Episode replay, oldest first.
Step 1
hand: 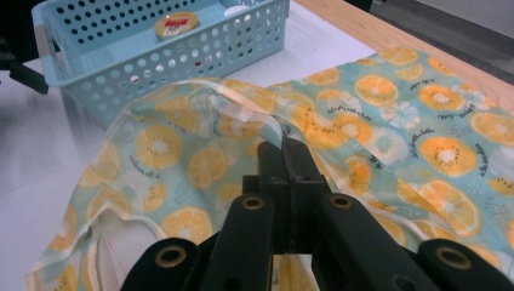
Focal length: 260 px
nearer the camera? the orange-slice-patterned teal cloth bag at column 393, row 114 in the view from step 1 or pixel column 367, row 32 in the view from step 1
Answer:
Should be the orange-slice-patterned teal cloth bag at column 393, row 114 in the view from step 1.
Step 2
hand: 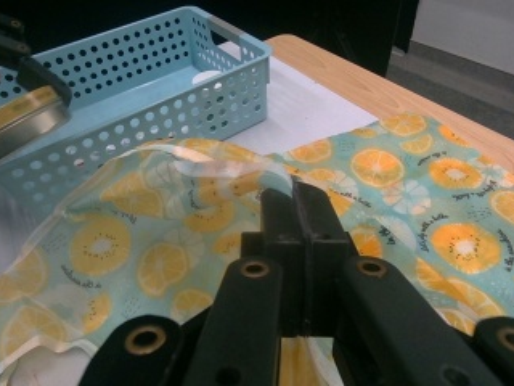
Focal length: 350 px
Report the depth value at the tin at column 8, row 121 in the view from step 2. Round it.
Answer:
Estimated at 20 centimetres.
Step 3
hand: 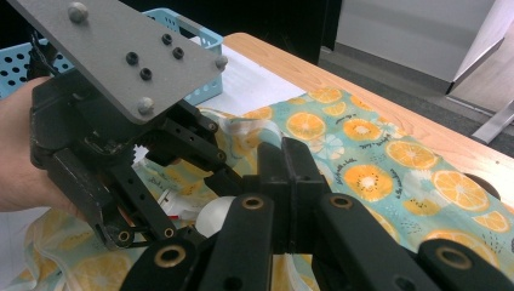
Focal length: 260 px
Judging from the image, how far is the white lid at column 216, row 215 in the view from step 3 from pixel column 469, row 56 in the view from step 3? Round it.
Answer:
My estimate is 171 centimetres.
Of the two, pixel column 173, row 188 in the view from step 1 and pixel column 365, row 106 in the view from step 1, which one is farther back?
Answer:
Pixel column 365, row 106 in the view from step 1 is more distant.
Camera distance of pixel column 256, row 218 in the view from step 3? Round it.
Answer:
Somewhere near 6 centimetres.
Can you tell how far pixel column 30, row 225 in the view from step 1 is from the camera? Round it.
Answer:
26 centimetres or so.
